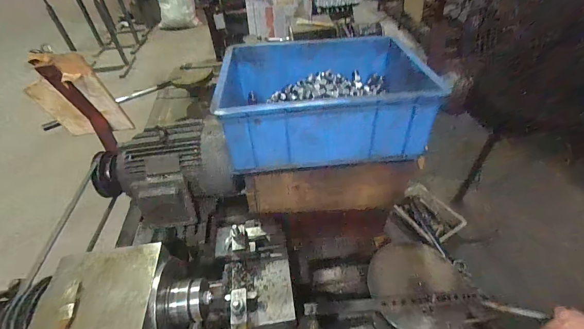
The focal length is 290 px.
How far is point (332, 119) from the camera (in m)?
0.557
